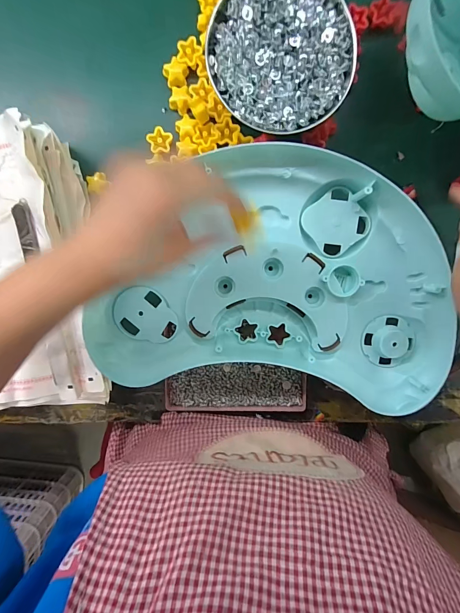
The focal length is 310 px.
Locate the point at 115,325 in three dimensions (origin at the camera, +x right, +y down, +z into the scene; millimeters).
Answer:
(-115, 19, 313)

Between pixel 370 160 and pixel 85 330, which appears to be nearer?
pixel 85 330

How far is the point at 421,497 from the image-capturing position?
41.95 inches

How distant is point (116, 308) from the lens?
314 millimetres

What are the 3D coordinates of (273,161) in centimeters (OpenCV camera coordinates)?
(4.0, -13.2, 28.5)

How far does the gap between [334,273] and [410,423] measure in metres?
0.988

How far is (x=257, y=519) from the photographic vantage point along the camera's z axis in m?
0.181

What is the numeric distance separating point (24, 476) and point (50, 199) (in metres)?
1.161

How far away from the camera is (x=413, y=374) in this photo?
12.18 inches

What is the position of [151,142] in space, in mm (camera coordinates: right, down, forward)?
(-83, -173, 329)

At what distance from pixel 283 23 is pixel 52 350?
388 mm

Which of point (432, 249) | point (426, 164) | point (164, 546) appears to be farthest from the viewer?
point (426, 164)

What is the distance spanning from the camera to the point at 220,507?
18.2cm

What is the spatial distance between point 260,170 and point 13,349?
0.818 ft

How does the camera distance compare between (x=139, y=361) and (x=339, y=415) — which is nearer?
(x=139, y=361)

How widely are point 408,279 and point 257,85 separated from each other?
235 millimetres

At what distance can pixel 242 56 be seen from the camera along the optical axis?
0.945ft

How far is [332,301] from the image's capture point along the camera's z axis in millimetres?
310

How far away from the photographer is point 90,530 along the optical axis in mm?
176

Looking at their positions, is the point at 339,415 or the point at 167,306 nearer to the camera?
the point at 167,306

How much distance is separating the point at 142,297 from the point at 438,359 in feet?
0.957

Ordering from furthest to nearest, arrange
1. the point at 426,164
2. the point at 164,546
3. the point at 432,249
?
the point at 426,164 → the point at 432,249 → the point at 164,546

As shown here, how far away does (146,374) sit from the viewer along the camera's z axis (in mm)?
297
